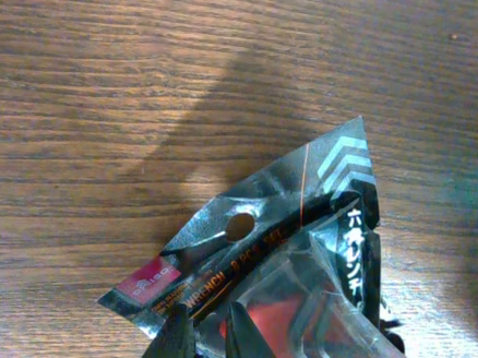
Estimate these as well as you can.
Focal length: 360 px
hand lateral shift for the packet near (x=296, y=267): 1 inch right
